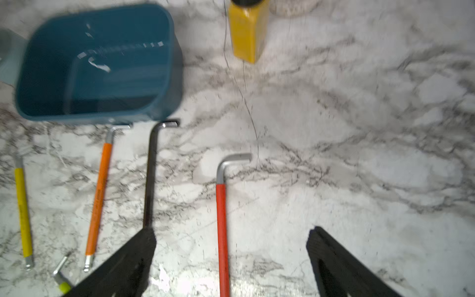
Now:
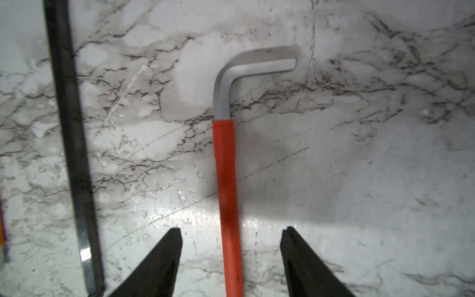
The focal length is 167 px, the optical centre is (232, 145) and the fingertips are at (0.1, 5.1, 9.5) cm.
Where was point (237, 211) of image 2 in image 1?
[226, 230]
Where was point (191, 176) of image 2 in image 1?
[204, 211]
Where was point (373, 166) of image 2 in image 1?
[289, 207]
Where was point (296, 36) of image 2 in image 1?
[251, 149]
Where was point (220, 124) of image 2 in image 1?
[219, 185]
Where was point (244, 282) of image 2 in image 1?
[230, 276]
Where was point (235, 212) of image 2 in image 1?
[224, 230]
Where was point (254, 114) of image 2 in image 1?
[234, 181]
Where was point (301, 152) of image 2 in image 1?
[256, 199]
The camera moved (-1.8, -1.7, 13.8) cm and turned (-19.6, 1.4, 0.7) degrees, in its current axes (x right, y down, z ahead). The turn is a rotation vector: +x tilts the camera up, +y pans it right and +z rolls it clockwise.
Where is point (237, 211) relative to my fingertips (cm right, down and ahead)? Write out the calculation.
Same point in image 1: (226, 230)
Lens distortion: small, but non-square pixels can throw off triangulation
Estimated depth ≈ 11.2 cm
Right of the camera ≈ 0.3 cm
Down from the camera ≈ 4.1 cm
Offset = (right, down, depth) - fingertips = (0.3, 4.1, 11.2) - (0.1, 5.1, 9.5) = (0.2, -1.0, 1.7) cm
Is that point where the fingertips would close? no
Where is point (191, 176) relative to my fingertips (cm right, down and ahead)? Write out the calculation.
Same point in image 1: (204, 211)
Lens distortion: small, but non-square pixels can throw off triangulation
Estimated depth ≈ 12.0 cm
Right of the camera = (x - centre x) * depth / focal length = (191 - 232) * 12.0 / 167 = -2.9 cm
Down from the camera = (y - centre y) * depth / focal length = (176 - 145) * 12.0 / 167 = 2.2 cm
Offset = (right, down, depth) - fingertips = (-2.9, 2.2, 12.0) - (0.1, 5.1, 9.5) = (-3.0, -2.9, 2.5) cm
Is that point where the fingertips would close? no
